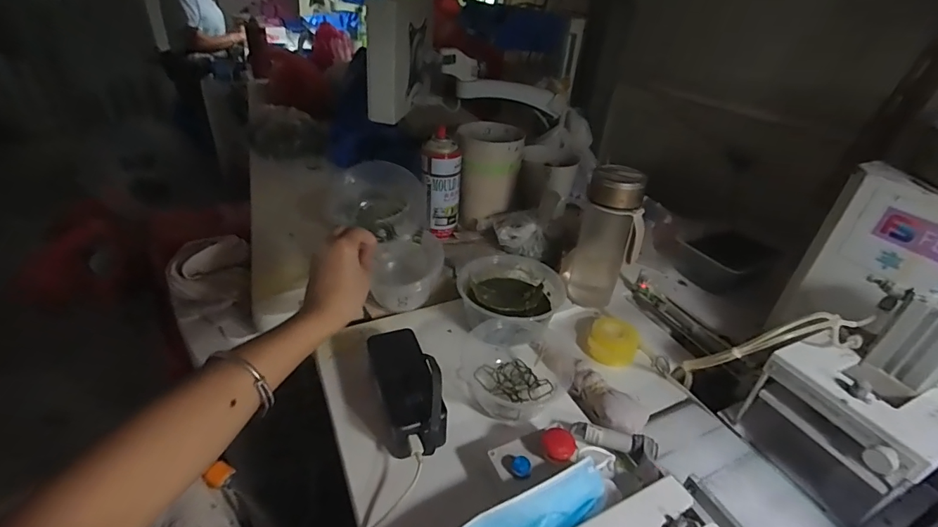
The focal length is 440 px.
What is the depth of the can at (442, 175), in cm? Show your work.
Endpoints: (442, 125), (442, 239)
Physical size ≈ 19.0 cm
Size in the image = 239 - 125 = 114 px
Distance from the camera = focal length × physical size / size in the image = 440 × 19.0 / 114 = 73.3 cm
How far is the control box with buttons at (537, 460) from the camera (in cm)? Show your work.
Endpoints: (508, 492), (571, 460)
Physical size ≈ 6.5 cm
Size in the image = √((571 - 508)² + (492 - 460)²) = 71 px
Distance from the camera = focal length × physical size / size in the image = 440 × 6.5 / 71 = 40.3 cm
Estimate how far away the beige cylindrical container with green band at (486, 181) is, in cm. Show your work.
Endpoints: (470, 122), (473, 225)
Physical size ≈ 18.6 cm
Size in the image = √((473 - 470)² + (225 - 122)²) = 103 px
Distance from the camera = focal length × physical size / size in the image = 440 × 18.6 / 103 = 79.5 cm
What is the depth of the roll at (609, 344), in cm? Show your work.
Endpoints: (588, 330), (637, 351)
Physical size ≈ 6.9 cm
Size in the image = √((637 - 588)² + (351 - 330)²) = 53 px
Distance from the camera = focal length × physical size / size in the image = 440 × 6.9 / 53 = 57.3 cm
